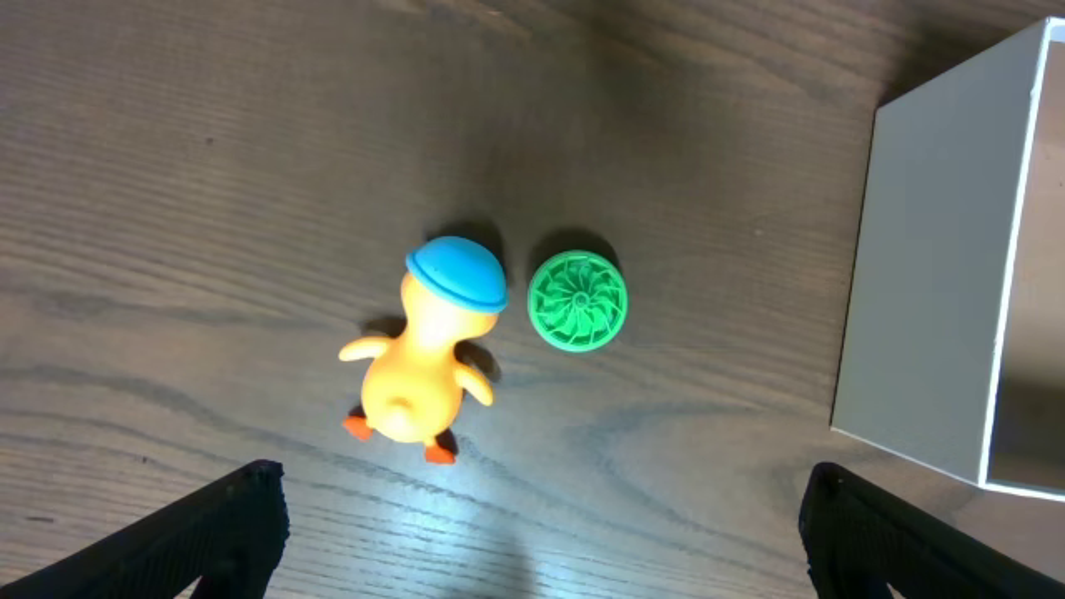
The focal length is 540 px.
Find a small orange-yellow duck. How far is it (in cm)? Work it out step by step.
Pixel: (453, 290)
Edges: (381, 431), (493, 258)
Size in pixels = sqrt((493 - 381)**2 + (431 - 258)**2) = 206 px
Real size ~ 9.8 cm
Distance = focal length * real size / size in pixels = 540 * 9.8 / 206 = 25.7 cm
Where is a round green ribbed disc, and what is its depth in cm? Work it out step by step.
Pixel: (578, 297)
Edges: (577, 250), (577, 351)
Size in pixels = 351 - 250 = 101 px
Real size ~ 5.2 cm
Distance = focal length * real size / size in pixels = 540 * 5.2 / 101 = 27.8 cm
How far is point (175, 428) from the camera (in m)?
0.292
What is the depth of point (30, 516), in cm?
28.9
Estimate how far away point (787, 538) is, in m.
0.306
